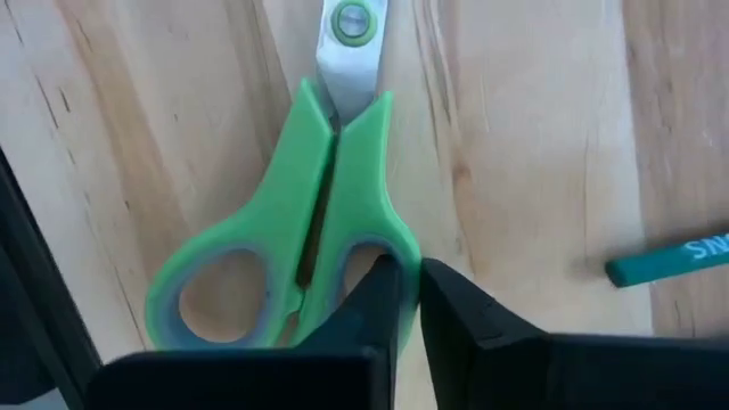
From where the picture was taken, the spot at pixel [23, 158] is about 10.4 cm away.
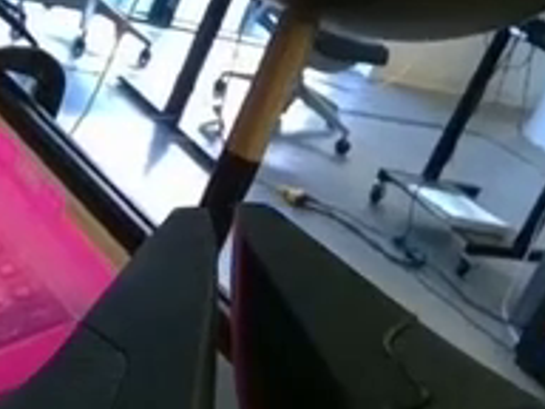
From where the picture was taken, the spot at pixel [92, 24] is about 406.9 cm away.
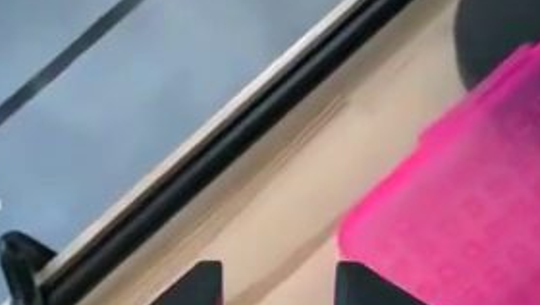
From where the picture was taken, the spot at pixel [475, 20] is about 41.7 cm away.
